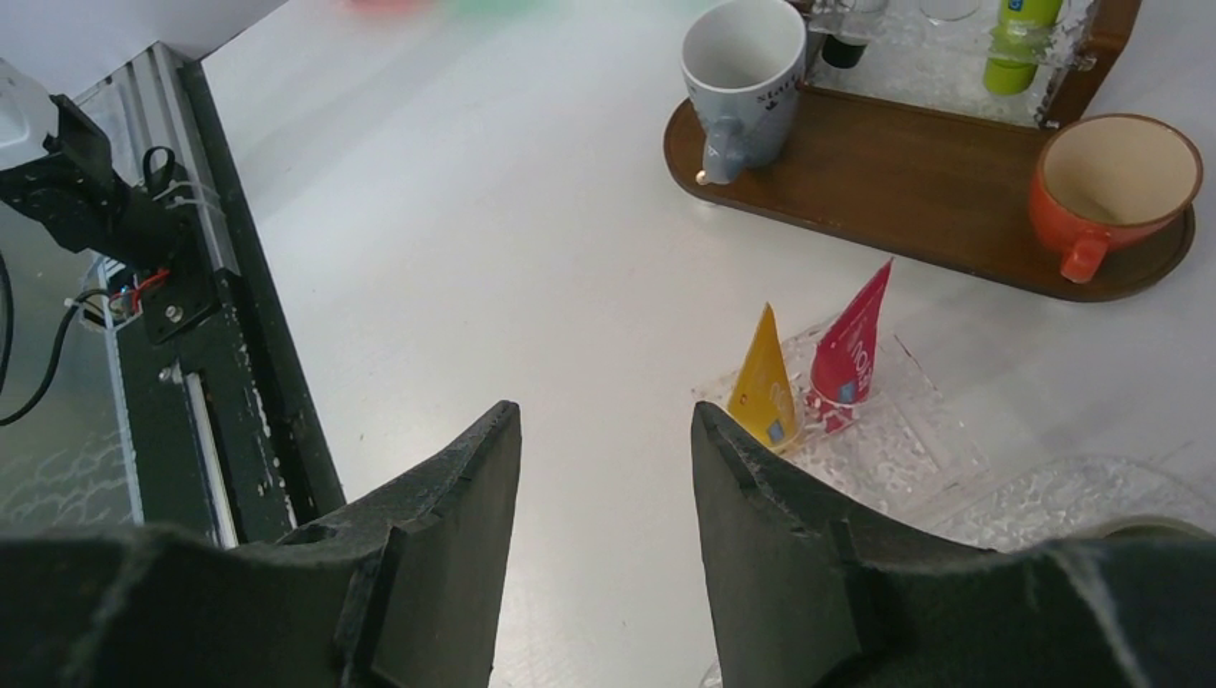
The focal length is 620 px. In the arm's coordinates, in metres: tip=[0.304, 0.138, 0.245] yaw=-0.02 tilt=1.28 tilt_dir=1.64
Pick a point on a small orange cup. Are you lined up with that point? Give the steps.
Small orange cup: at (1116, 182)
Going straight down, the gripper lands at: (727, 513)
Offset right in the picture ≈ 0.207 m
Offset up in the picture ≈ 0.141 m
Picture right, in the arm's axes = (cos(yaw), sin(yaw)) = (cos(-0.02), sin(-0.02)) = (1.000, -0.020)
Picture up, in the arm's axes = (-sin(yaw), cos(yaw)) = (0.020, 1.000)
Move = offset right × picture right + offset up × picture up = 0.207 × (1.000, -0.020) + 0.141 × (0.020, 1.000) = (0.210, 0.137) m
New position = tip + move = (0.304, 0.138) + (0.210, 0.137) = (0.514, 0.275) m
Length of the move = √(0.210² + 0.137²) = 0.251 m
Lined up (within 0.02 m)? 0.251 ≥ 0.02, so no
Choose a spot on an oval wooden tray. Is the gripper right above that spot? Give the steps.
Oval wooden tray: at (901, 178)
Going straight down, the gripper lands at: (727, 513)
Offset right in the picture ≈ 0.124 m
Offset up in the picture ≈ 0.195 m
Picture right, in the arm's axes = (cos(yaw), sin(yaw)) = (cos(-0.02), sin(-0.02)) = (1.000, -0.020)
Picture up, in the arm's axes = (-sin(yaw), cos(yaw)) = (0.020, 1.000)
Move = offset right × picture right + offset up × picture up = 0.124 × (1.000, -0.020) + 0.195 × (0.020, 1.000) = (0.128, 0.193) m
New position = tip + move = (0.304, 0.138) + (0.128, 0.193) = (0.432, 0.331) m
Length of the move = √(0.128² + 0.193²) = 0.232 m
Lined up (within 0.02 m)? 0.232 ≥ 0.02, so no
